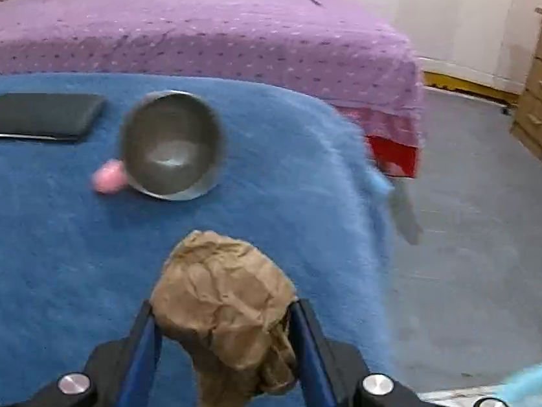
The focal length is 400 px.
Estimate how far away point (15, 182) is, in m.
0.314
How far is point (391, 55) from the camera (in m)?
0.903
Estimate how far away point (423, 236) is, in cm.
106.7
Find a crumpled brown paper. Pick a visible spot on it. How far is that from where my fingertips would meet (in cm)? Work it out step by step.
Where the fingertips would meet: pixel (227, 315), depth ≈ 12.9 cm
Crumpled brown paper: pixel (230, 318), depth ≈ 10.0 cm
Ahead = object depth − fingertip depth = 10.0 − 12.9 = -2.9 cm
Right of the fingertips ≈ 0.1 cm
Down from the fingertips ≈ -0.7 cm
Distance = √(ahead² + right² + down²) = √((-2.9)² + 0.1² + (-0.7)²) = 3.0 cm
